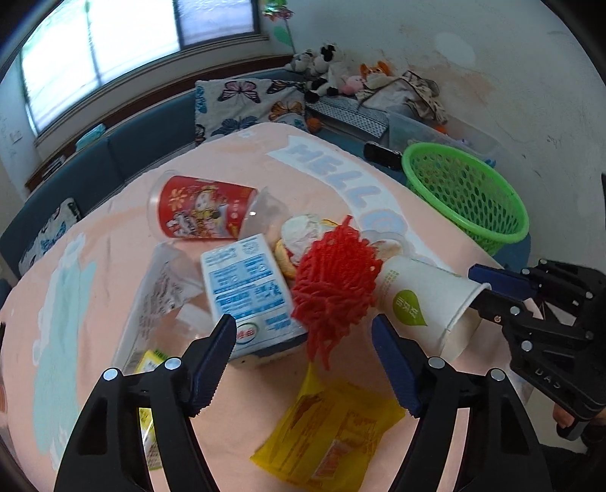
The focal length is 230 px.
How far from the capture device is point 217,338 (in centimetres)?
9.4

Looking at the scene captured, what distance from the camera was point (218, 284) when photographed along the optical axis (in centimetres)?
18.2

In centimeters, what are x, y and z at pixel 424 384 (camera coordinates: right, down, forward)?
(4.2, 4.4, 6.4)

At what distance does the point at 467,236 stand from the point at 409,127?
643mm

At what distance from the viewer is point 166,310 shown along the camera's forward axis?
0.528ft

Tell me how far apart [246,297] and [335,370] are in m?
0.093

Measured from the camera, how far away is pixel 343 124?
102.6 cm

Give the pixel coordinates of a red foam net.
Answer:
(333, 287)

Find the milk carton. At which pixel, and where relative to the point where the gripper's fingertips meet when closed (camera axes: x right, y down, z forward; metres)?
(246, 295), offset (-0.043, -0.006, 0.046)

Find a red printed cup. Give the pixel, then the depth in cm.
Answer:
[200,212], 21.8 cm

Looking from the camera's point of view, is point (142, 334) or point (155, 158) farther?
point (155, 158)

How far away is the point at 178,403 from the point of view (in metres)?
0.054

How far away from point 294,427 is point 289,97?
1.305m

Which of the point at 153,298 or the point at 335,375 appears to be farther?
the point at 335,375

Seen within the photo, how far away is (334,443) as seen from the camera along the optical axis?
4.45 inches

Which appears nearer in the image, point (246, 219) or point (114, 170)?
point (246, 219)

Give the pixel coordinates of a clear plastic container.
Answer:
[159, 295]

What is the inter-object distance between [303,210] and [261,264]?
0.123m

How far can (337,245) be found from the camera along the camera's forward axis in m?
0.155

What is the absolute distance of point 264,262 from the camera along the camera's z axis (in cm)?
19.4

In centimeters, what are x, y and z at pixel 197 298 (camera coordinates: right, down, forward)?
(-8.9, 3.4, 18.2)

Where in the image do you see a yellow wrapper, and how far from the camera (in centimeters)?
[333,431], 12.1 centimeters
